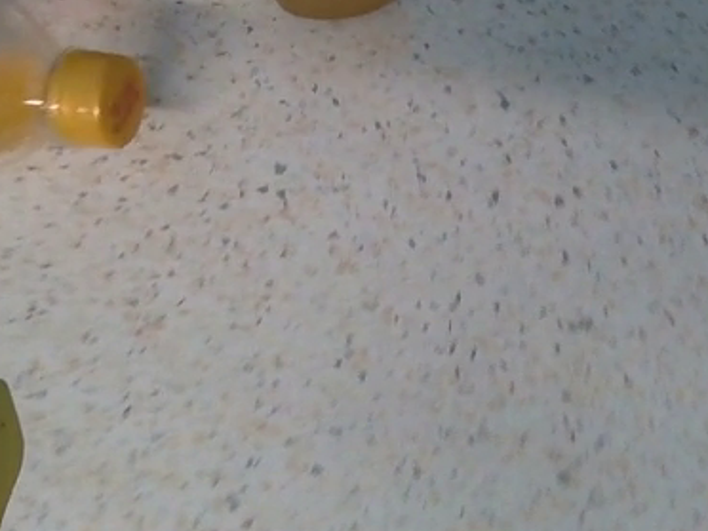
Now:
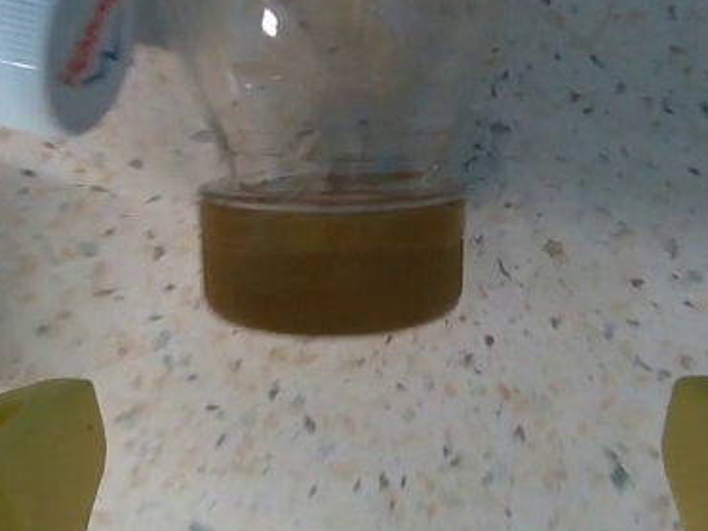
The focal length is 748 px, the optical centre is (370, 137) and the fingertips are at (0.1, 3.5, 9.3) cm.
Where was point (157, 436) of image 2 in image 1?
[254, 121]
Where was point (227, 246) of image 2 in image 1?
out of view
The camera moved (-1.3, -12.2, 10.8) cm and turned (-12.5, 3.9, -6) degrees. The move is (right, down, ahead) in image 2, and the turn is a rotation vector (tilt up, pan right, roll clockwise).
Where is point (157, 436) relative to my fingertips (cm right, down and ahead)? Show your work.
Match in image 1: (254, 121)
Lens distortion: small
Without the rotation = (254, 121) rotated by (12.5, -3.9, 6) degrees = (208, -62)
Parallax in y = -62 - 436 = -498 px
Pixels from centre = -62 - 137 = -199 px
Depth = (focal length × move down - pixels from centre × move ahead) / parallax = (748 × (-12.2) - (-199) × 10.8) / (-498) = (-9125.6 - (-2149.2)) / (-498) = -6976.4 / (-498) = 14.0 cm
Right of the camera = (x - centre x) × depth / focal length = (157 - 370) × 14.0 / 748 = -4.0 cm
Down from the camera = (y - centre y) × depth / focal length = (436 - 137) × 14.0 / 748 = 5.6 cm
Offset = (right, down, depth) - fingertips = (-4.0, 5.6, 14.0) - (0.1, 3.5, 9.3) = (-4.1, 2.1, 4.7) cm
Is that point where the fingertips would close? no
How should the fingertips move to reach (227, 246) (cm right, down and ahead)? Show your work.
Match in image 1: out of view, so can't triangulate
Estimated depth ≈ 10.0 cm
Right of the camera = (x - centre x) × depth / focal length = (227 - 370) × 10.0 / 748 = -1.9 cm
Down from the camera = (y - centre y) × depth / focal length = (246 - 137) × 10.0 / 748 = 1.5 cm
Offset = (right, down, depth) - fingertips = (-1.9, 1.5, 10.0) - (0.1, 3.5, 9.3) = (-2.0, -2.0, 0.7) cm
Is that point where the fingertips would close? maybe
